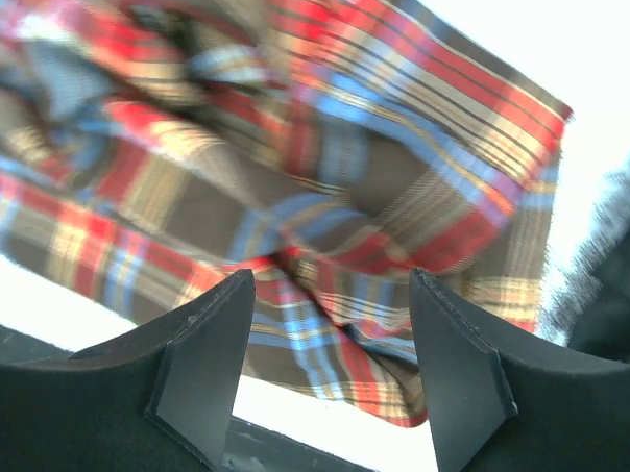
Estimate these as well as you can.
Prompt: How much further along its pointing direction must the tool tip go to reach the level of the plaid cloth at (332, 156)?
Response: approx. 0.080 m

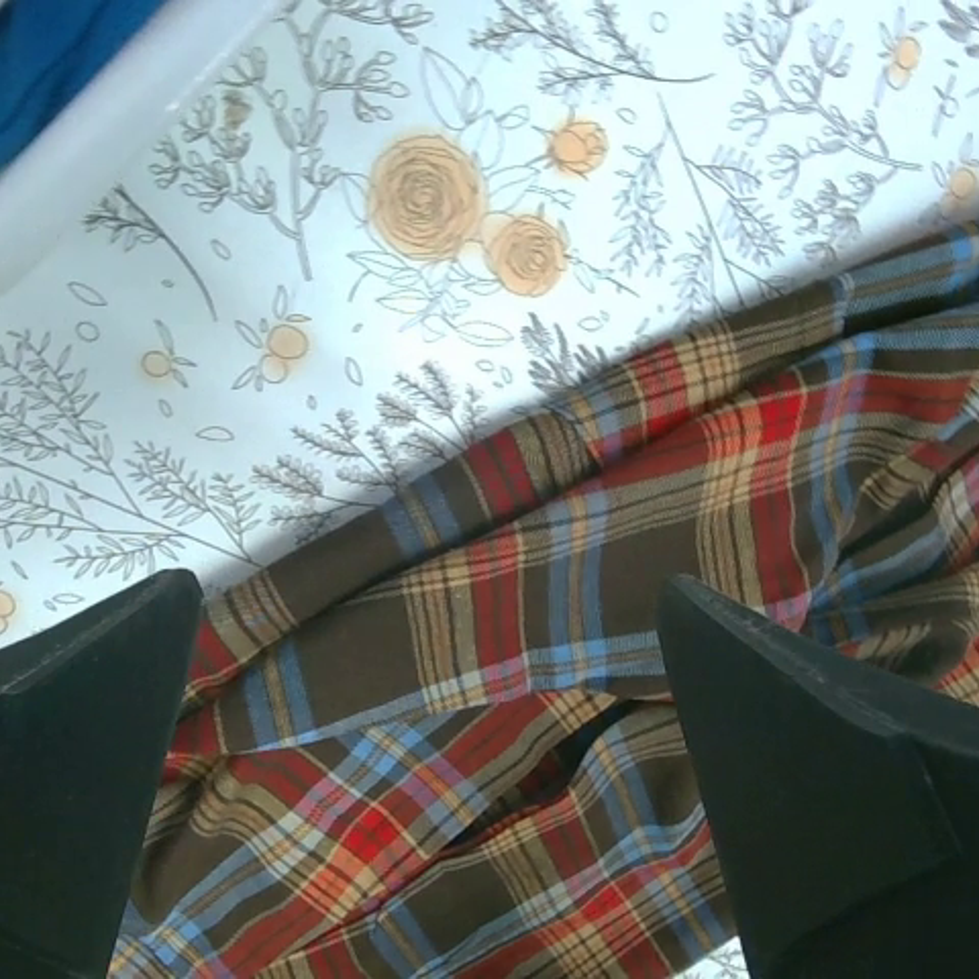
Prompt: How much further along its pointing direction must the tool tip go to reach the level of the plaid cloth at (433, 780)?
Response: approx. 0.033 m

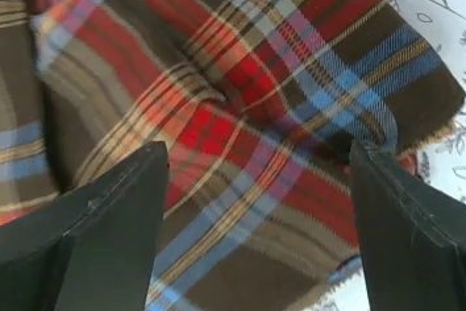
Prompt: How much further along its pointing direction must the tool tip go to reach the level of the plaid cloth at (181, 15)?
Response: approx. 0.074 m

